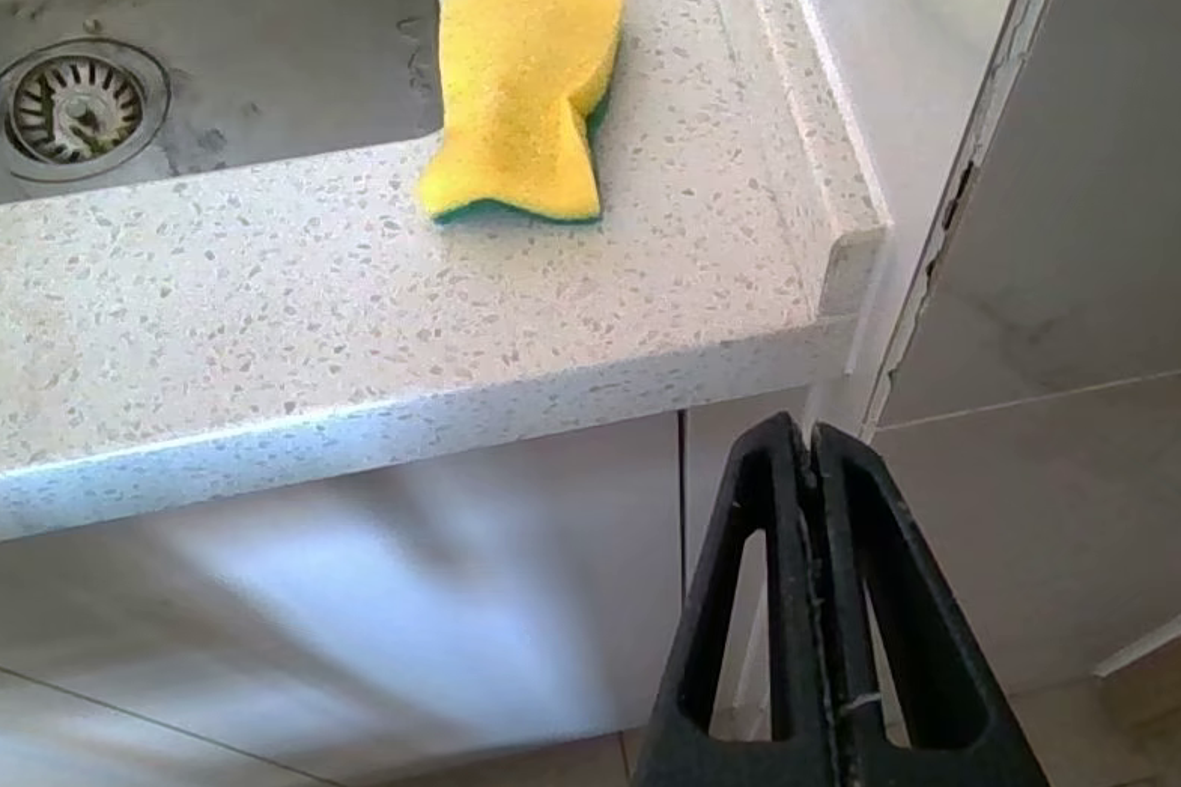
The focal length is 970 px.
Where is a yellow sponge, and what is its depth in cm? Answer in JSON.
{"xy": [531, 24], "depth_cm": 33.9}
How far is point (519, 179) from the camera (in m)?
0.315
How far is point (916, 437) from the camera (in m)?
0.384
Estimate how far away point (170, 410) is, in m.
0.299
